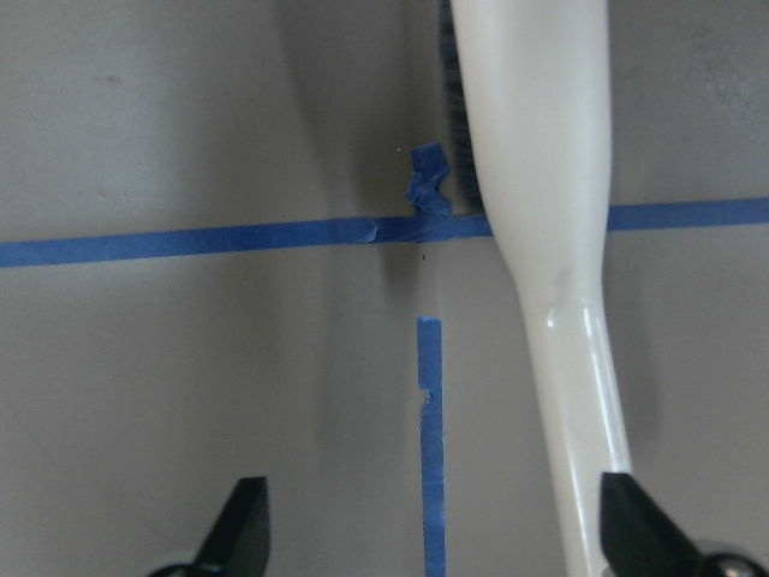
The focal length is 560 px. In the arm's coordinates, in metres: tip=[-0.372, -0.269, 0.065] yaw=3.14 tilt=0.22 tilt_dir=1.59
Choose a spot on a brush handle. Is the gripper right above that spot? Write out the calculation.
Brush handle: pixel (532, 54)
Going straight down, the gripper lands at: (417, 367)
Offset right in the image ~ 0.026 m
Offset up in the image ~ 0.116 m
Image right, in the arm's axes = (cos(yaw), sin(yaw)) = (cos(3.14), sin(3.14)) = (-1.000, 0.002)
Image up, in the arm's axes = (-sin(yaw), cos(yaw)) = (-0.002, -1.000)
Move = offset right * image right + offset up * image up = 0.026 * (-1.000, 0.002) + 0.116 * (-0.002, -1.000) = (-0.026, -0.116) m
New position = tip + move = (-0.372, -0.269) + (-0.026, -0.116) = (-0.398, -0.385) m
Length of the move = sqrt((-0.026)**2 + (-0.116)**2) = 0.119 m
Lined up (within 0.02 m)? 0.119 >= 0.02, so no
